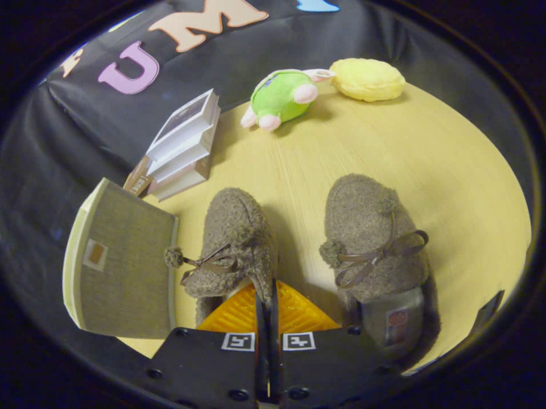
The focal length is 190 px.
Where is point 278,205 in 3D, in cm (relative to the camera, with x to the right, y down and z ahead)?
(0.8, 0.1, 26.3)

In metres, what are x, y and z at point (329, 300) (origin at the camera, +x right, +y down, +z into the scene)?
(0.062, 0.119, 0.170)

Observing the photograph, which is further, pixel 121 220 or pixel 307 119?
pixel 307 119

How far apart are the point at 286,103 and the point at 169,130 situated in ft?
0.848

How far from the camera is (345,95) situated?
1.128ft

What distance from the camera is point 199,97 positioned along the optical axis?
1.451 ft

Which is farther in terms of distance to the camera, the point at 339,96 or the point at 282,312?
the point at 339,96

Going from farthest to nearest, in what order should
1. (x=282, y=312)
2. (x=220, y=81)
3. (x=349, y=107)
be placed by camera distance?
1. (x=220, y=81)
2. (x=349, y=107)
3. (x=282, y=312)

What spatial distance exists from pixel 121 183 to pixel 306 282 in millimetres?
1064

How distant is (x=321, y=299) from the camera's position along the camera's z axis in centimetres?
17.5

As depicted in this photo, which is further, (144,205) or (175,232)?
(175,232)

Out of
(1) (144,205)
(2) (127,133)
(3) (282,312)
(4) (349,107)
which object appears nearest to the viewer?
(3) (282,312)

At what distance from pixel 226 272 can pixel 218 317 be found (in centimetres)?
3.9

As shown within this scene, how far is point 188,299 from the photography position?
0.237 metres

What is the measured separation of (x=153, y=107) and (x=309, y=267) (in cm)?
91.8

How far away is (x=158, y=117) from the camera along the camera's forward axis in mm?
655

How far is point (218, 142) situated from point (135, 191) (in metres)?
0.289

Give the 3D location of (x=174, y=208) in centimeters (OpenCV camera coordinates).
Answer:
(-20.6, 0.9, 35.4)

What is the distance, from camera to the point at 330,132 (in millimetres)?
298

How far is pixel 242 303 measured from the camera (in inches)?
4.17

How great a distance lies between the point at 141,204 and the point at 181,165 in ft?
0.422

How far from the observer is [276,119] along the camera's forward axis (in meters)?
0.308

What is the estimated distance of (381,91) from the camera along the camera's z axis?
9.92 inches
